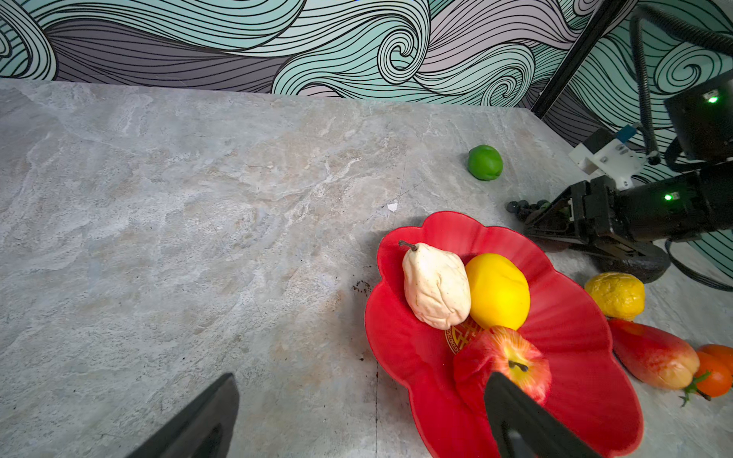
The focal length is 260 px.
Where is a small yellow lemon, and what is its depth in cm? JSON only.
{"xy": [614, 290], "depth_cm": 30.9}
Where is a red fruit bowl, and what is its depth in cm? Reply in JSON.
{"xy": [591, 399], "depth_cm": 23.4}
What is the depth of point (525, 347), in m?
0.209
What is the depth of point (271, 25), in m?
0.462
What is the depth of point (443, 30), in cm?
55.3
